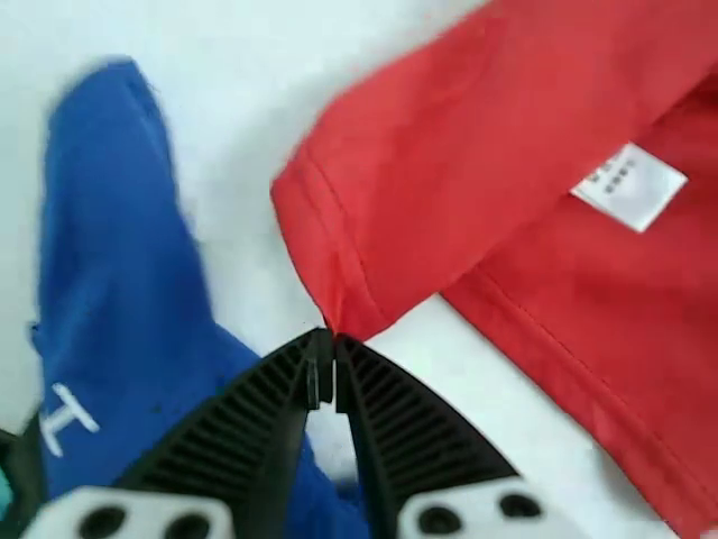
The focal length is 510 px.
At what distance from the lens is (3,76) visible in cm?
18.0

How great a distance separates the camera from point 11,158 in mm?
187

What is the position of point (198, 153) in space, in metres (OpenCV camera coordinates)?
(-0.057, -0.041, 0.180)

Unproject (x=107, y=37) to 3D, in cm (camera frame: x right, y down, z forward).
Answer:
(-8.5, -7.9, 17.3)

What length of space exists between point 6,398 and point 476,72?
0.228m

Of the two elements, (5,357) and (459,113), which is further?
(5,357)

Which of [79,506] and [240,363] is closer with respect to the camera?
[79,506]

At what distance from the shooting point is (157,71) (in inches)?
6.85

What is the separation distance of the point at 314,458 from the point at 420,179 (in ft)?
0.386

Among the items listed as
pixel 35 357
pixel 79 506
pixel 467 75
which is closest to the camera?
pixel 79 506

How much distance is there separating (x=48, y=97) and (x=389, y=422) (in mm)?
169

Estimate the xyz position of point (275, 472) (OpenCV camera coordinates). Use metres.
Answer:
(-0.015, 0.037, 0.092)

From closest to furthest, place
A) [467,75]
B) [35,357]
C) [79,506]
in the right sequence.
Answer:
[79,506]
[467,75]
[35,357]

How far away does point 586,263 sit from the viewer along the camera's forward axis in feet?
0.572

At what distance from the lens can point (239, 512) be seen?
76mm

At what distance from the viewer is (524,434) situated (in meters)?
0.202

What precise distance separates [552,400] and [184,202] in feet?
0.516

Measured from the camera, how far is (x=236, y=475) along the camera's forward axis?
0.083m

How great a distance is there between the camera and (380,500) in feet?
0.266

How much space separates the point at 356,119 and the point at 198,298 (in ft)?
0.274

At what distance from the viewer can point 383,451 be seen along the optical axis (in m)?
0.088

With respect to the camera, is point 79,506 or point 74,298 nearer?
point 79,506

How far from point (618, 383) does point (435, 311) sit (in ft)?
0.229
